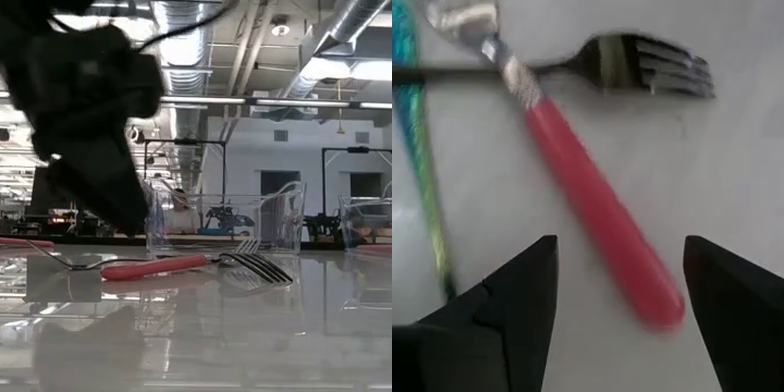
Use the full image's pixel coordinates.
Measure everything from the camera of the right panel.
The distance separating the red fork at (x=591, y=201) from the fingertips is 4.0 centimeters.
